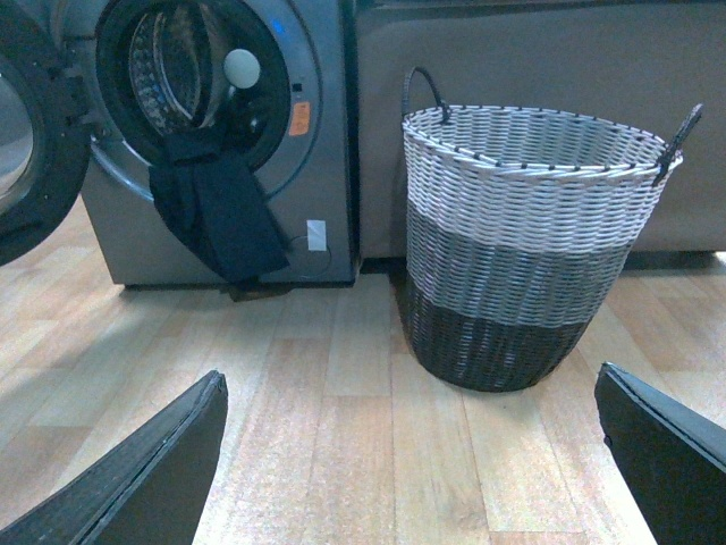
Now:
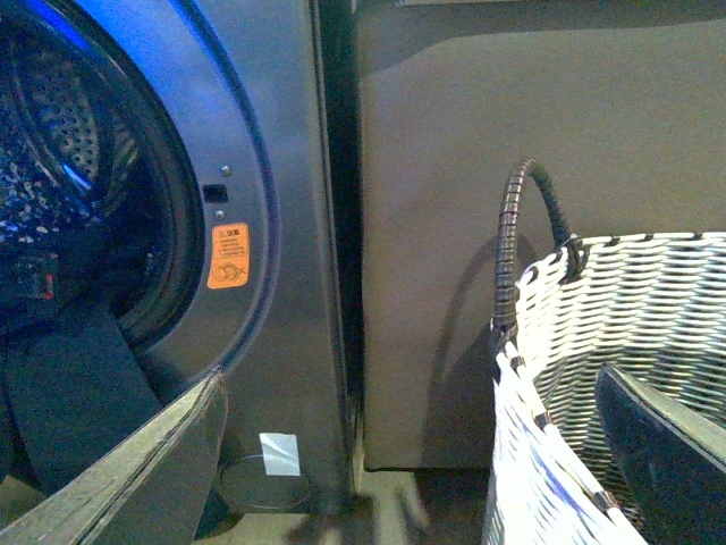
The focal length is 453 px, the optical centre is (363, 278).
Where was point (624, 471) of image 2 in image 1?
on the gripper
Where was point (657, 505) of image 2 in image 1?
on the gripper
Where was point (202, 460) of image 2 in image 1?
on the gripper
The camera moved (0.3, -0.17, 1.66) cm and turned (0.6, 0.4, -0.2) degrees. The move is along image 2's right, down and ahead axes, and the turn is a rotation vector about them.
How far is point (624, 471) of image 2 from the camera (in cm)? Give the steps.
Same point in image 1: it moves with the camera, so can't triangulate
Depth by eye ~ 9.0 cm
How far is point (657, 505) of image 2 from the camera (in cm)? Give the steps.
Same point in image 1: it moves with the camera, so can't triangulate
Depth by eye ~ 8.1 cm
